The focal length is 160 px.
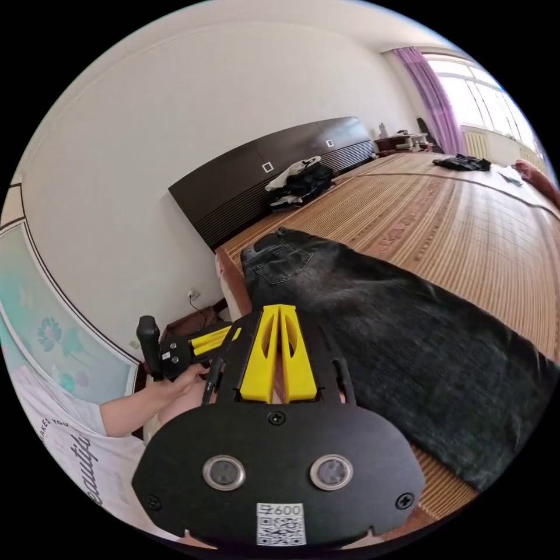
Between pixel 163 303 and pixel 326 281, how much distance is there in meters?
1.715

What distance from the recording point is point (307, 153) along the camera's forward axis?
51.47 inches

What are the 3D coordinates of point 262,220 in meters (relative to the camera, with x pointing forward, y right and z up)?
(1.289, -0.155, 0.555)

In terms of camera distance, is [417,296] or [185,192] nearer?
[417,296]

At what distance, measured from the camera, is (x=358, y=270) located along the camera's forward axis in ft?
1.313

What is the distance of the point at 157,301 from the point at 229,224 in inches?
43.14

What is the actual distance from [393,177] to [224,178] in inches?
50.47

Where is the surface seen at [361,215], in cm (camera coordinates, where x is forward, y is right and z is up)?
(62.3, 34.4, 31.3)

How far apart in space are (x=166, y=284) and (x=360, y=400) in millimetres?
1756

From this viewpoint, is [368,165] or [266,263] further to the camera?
[368,165]

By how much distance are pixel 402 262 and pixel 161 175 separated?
177.0 cm

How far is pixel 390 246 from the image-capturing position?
1.409 ft

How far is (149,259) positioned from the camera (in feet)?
4.123

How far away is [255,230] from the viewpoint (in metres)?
1.144

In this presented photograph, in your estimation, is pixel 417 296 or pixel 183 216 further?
pixel 183 216

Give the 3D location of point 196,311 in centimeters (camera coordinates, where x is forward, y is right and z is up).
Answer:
(162.2, -89.6, -24.6)

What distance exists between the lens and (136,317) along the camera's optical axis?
137.5 centimetres

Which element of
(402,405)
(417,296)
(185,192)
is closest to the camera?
(402,405)

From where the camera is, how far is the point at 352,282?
0.383 meters

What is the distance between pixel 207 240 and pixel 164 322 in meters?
1.068

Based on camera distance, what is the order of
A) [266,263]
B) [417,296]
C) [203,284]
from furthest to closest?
[203,284]
[266,263]
[417,296]

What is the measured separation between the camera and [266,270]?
1.899 feet

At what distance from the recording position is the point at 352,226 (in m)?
0.597
